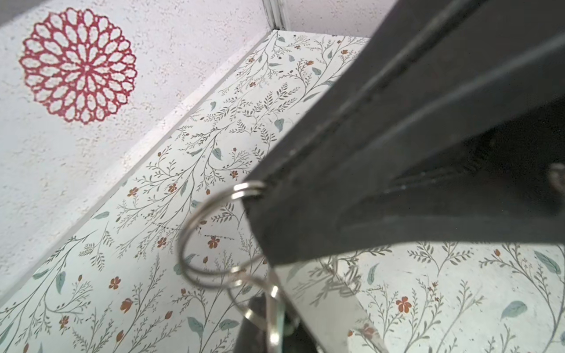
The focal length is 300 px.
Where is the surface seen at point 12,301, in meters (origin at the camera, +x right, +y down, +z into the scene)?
(-0.386, 0.166, 0.430)

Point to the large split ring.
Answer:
[186,231]

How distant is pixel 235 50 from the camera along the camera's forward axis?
69.9 cm

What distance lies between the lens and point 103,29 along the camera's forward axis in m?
0.456

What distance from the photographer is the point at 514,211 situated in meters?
0.068

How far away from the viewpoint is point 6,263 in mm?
457

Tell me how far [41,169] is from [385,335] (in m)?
0.522

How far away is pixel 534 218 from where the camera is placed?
2.60 inches

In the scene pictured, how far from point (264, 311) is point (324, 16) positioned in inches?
29.26

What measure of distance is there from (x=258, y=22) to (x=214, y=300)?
0.633m

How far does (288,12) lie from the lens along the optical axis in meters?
0.747

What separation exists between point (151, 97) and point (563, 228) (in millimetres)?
613

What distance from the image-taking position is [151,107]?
0.573m

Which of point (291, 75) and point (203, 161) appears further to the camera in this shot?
point (291, 75)

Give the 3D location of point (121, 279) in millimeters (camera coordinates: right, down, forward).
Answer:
(-217, 128, 408)

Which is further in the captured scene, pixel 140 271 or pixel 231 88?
pixel 231 88

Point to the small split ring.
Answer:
[258, 304]

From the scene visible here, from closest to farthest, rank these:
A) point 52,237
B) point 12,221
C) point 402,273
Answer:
point 402,273
point 12,221
point 52,237

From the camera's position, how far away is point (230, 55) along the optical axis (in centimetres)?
69.2
